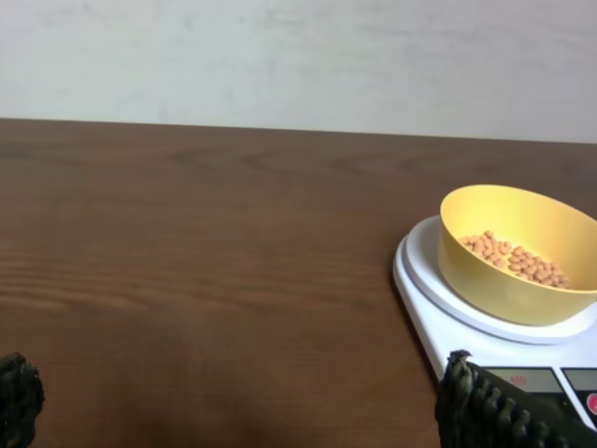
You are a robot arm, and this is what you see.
Operator: how much left or right till im lined up with the bowl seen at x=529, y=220
Roughly is fine.
Robot: right: 23cm
Operator: The scale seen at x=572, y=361 closer than 50cm to the fingertips?
Robot: yep
Operator: Tell me the along-axis distance from the gripper's tips to the bowl. Roughly is fine.
Robot: 24cm
